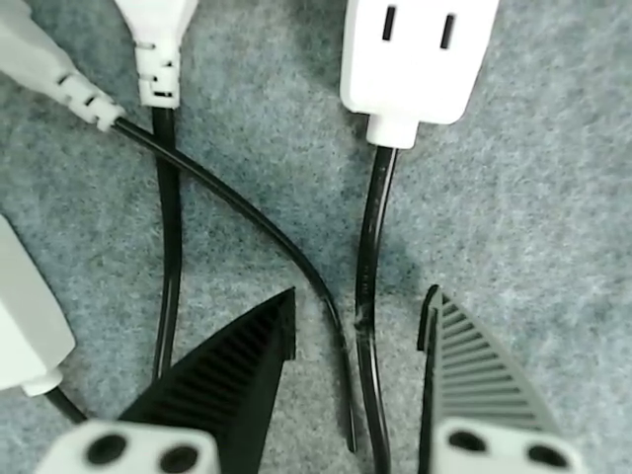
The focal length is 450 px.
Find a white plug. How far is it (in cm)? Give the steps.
Pixel: (413, 53)
Endpoints: (342, 74), (477, 74)
Span in pixels = 477 - 342 = 135 px
Real span ≈ 2.9 cm
Distance from the camera = focal length * real span / span in pixels = 450 * 2.9 / 135 = 9.7 cm
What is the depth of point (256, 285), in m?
0.136
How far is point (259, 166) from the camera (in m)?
0.124
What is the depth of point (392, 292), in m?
0.131
